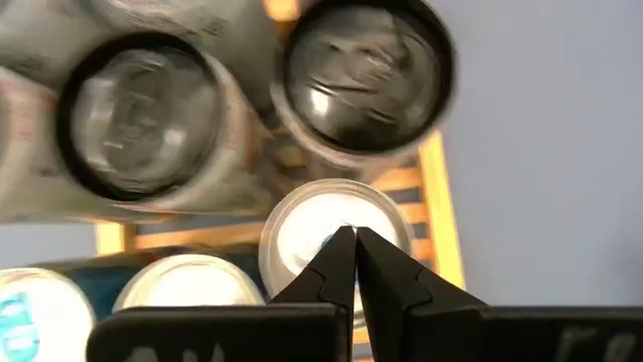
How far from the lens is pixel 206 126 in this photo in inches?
3.76

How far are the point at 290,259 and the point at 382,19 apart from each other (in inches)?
3.29

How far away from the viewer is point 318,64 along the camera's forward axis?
0.10 meters

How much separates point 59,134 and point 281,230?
0.07 metres

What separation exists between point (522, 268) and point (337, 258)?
0.695 feet

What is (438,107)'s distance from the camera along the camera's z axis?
3.80 inches

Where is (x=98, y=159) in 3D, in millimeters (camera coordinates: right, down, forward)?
(-66, -7, 95)

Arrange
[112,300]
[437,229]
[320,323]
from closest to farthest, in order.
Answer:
[320,323] → [112,300] → [437,229]

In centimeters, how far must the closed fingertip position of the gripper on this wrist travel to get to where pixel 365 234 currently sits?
1.4

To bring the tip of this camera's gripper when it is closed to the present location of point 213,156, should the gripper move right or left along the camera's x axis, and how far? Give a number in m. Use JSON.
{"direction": "left", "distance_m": 0.043}

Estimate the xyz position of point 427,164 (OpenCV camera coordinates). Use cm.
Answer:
(7.2, -1.4, 22.6)

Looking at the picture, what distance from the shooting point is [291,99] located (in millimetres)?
99

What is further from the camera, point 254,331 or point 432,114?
point 432,114

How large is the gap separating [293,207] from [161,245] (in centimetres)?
16.5

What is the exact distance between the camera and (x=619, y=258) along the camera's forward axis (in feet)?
0.77

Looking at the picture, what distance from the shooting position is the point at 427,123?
97mm

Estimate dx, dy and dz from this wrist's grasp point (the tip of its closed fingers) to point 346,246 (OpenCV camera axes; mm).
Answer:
(-4, -2, -22)

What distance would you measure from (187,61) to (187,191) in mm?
39

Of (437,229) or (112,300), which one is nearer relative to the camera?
(112,300)

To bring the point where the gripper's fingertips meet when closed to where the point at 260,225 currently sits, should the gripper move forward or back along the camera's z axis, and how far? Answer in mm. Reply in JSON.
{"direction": "forward", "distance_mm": 127}

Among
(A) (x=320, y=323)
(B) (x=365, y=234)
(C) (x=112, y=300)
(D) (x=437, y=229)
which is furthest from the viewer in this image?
(D) (x=437, y=229)

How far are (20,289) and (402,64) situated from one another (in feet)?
0.49

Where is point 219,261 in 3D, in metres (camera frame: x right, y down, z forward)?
(-0.037, 0.027, 0.114)

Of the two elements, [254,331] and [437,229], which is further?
[437,229]

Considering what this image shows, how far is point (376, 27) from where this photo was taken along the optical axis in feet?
0.33

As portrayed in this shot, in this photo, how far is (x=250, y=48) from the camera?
0.14 m

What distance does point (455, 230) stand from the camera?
0.22 m
